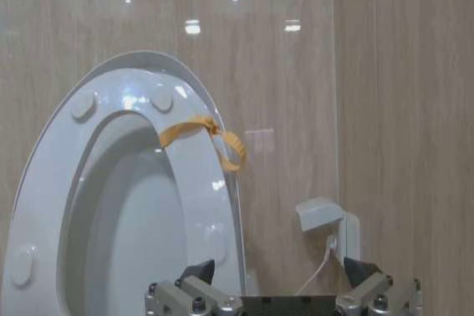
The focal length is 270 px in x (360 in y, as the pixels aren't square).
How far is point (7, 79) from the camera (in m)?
0.712
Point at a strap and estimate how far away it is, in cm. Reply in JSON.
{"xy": [170, 135], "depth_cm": 44.3}
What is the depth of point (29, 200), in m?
0.426
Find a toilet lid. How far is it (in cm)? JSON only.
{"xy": [115, 211], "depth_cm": 50.9}
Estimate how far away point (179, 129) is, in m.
0.443
